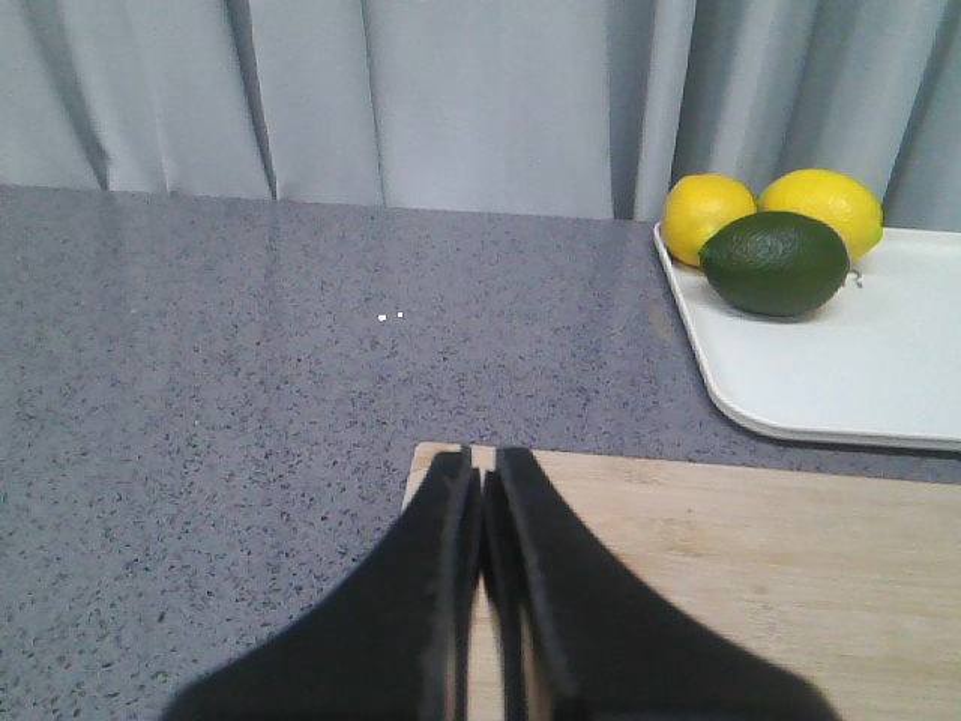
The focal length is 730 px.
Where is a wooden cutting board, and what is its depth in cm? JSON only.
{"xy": [829, 574], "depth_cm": 27.5}
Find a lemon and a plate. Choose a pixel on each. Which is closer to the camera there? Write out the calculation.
Lemon: pixel (701, 203), depth: about 49.5 cm
Plate: pixel (862, 371), depth: about 41.8 cm
Comparison: 41.8 < 49.5
Closer to the camera: plate
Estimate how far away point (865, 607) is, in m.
0.263
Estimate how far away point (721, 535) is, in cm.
28.8
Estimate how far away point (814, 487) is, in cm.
31.5
